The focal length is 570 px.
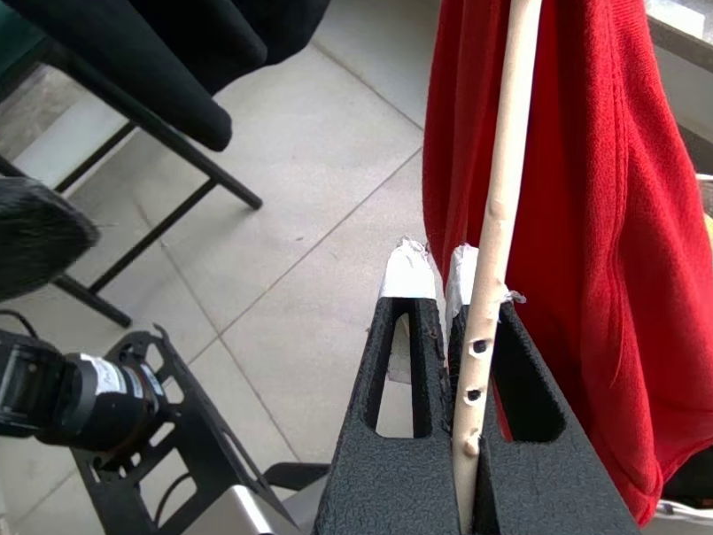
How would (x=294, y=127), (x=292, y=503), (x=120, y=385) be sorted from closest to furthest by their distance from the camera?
(x=120, y=385) < (x=292, y=503) < (x=294, y=127)

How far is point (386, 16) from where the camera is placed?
1440mm

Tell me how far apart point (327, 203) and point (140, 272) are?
51.8cm

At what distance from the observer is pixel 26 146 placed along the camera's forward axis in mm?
1397

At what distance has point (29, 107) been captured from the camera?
4.511ft

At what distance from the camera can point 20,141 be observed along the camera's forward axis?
1386 millimetres

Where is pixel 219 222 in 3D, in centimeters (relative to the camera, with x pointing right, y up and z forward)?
(-32.5, 10.6, 139.2)

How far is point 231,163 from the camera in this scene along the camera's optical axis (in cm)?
146.2

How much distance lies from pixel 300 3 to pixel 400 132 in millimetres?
618

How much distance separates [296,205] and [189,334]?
0.37 meters

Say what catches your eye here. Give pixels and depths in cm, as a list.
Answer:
- dark folding chair (157, 96): 58.5 cm

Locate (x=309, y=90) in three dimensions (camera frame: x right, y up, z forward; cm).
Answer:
(-11.5, 44.0, 144.9)

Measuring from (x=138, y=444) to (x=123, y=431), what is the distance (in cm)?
2.7

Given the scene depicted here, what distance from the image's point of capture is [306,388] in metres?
1.10

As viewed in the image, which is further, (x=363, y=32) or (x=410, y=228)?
(x=363, y=32)

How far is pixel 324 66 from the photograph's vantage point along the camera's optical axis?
4.803ft

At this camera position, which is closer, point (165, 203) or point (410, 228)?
point (410, 228)

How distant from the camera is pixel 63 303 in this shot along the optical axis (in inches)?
58.99
